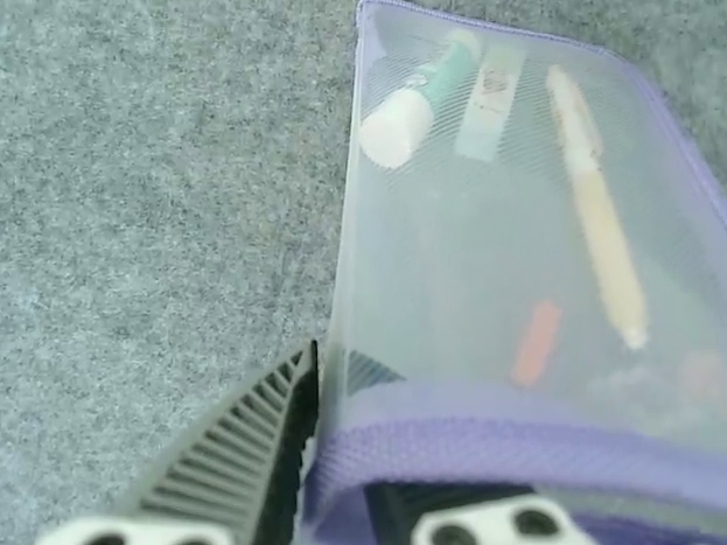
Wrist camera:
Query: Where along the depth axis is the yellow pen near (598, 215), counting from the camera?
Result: In camera coordinates, the yellow pen near (598, 215) has a depth of 21.4 cm.
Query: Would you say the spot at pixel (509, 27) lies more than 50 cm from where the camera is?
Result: Nope
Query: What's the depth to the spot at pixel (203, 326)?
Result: The estimated depth of the spot at pixel (203, 326) from the camera is 24.2 cm.
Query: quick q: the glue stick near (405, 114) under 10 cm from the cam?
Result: Nope
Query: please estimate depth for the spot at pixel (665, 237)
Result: The camera sees the spot at pixel (665, 237) at a depth of 21.5 cm.
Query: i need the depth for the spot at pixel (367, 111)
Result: Measured from the camera, the spot at pixel (367, 111) is 23.0 cm away.
